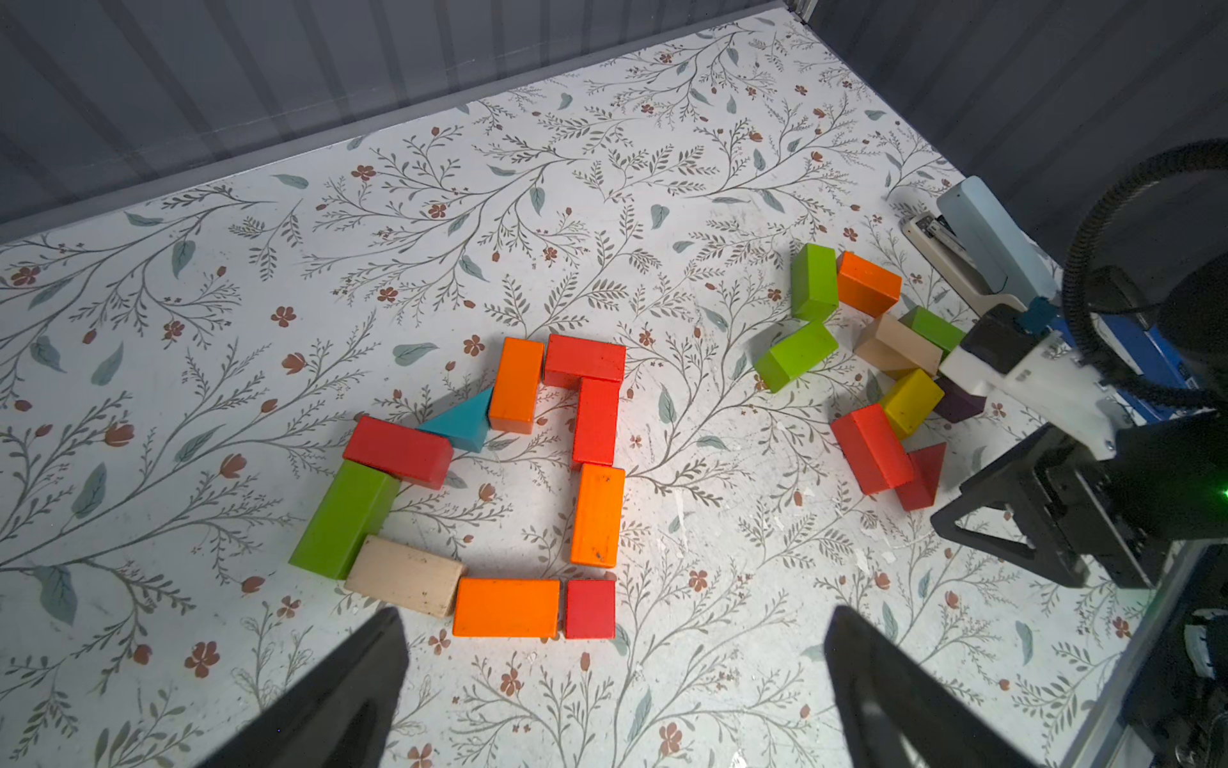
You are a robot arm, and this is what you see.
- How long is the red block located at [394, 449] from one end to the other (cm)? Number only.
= 6.3
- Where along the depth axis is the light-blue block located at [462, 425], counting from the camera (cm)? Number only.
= 28.9
